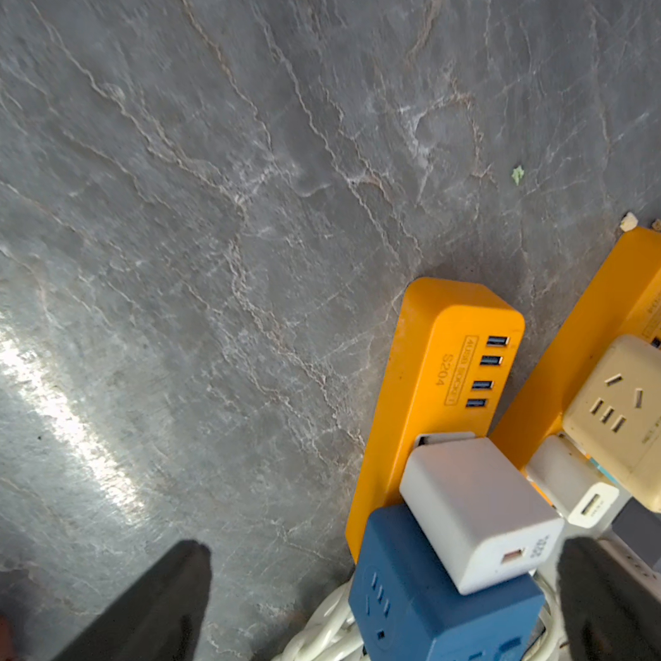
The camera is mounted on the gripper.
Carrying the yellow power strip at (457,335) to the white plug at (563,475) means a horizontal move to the right in the frame.
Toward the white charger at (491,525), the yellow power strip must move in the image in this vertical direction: down.
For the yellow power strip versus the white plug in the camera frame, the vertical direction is up.
